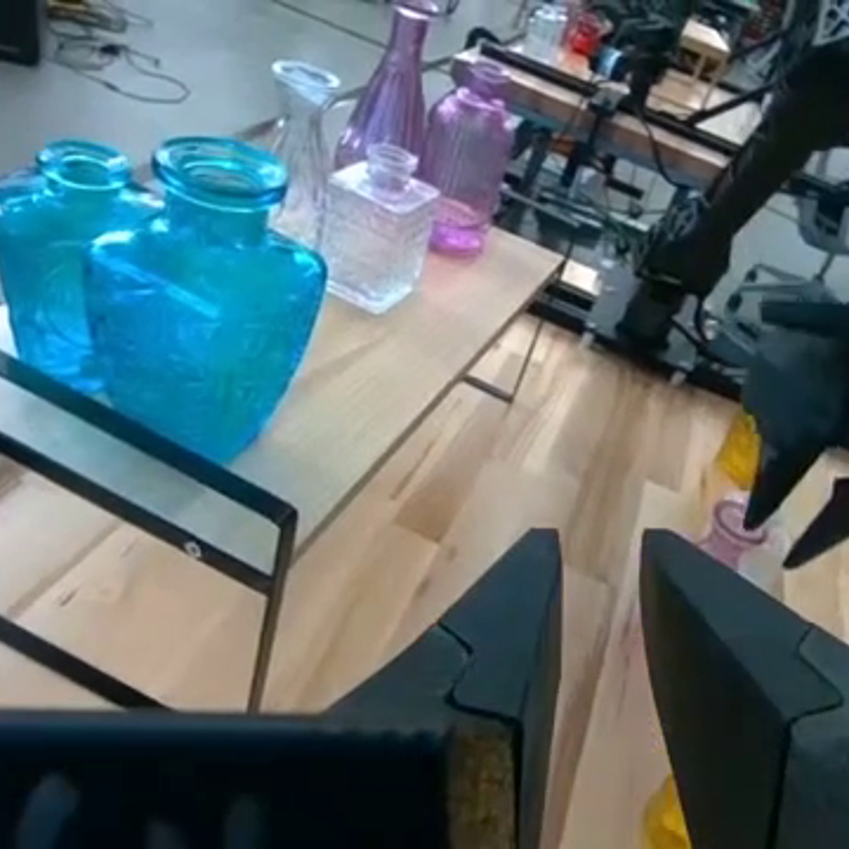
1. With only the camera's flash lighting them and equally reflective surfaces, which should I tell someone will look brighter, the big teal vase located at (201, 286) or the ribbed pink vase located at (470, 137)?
the big teal vase
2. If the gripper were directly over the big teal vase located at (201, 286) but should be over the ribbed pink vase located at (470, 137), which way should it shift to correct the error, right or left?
right
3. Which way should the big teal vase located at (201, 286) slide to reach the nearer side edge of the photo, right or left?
left
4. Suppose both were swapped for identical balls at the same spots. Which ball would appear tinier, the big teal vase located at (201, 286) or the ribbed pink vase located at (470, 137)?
the ribbed pink vase
